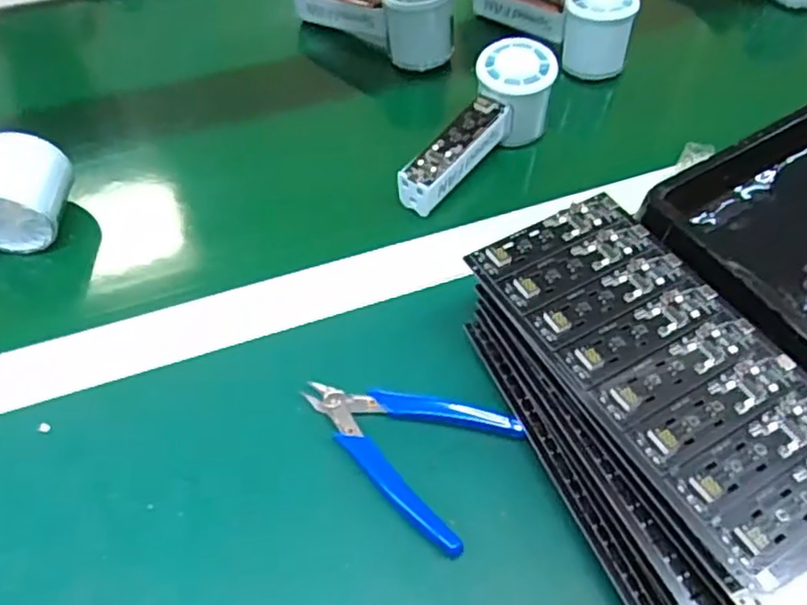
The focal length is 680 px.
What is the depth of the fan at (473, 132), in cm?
49.4
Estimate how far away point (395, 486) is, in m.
0.36
